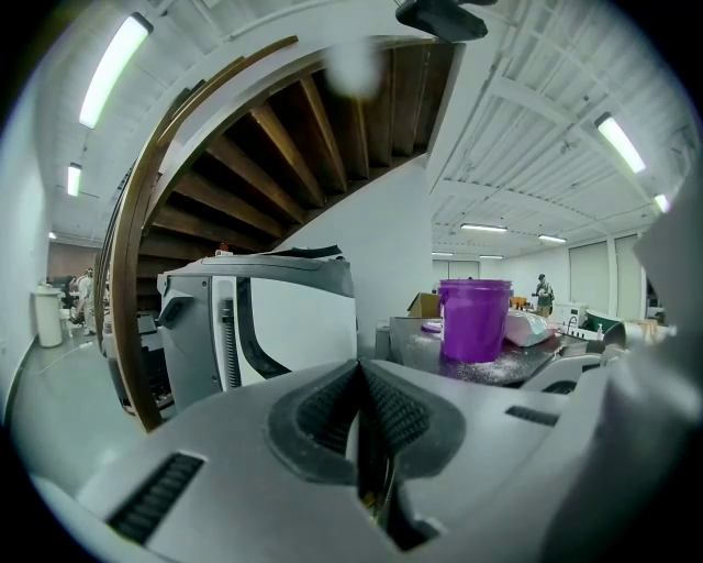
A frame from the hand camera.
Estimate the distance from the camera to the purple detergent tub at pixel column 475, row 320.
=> 27.5 centimeters
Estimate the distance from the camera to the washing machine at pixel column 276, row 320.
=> 36.2 centimeters
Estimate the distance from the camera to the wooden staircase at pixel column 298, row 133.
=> 81.7 centimeters
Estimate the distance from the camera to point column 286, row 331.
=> 36.6 centimeters
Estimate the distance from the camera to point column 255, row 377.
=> 33.5 centimeters
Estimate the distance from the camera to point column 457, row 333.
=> 29.8 centimeters
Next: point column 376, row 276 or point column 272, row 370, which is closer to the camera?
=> point column 272, row 370
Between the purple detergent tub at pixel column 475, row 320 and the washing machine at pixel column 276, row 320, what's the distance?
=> 42.5 centimeters
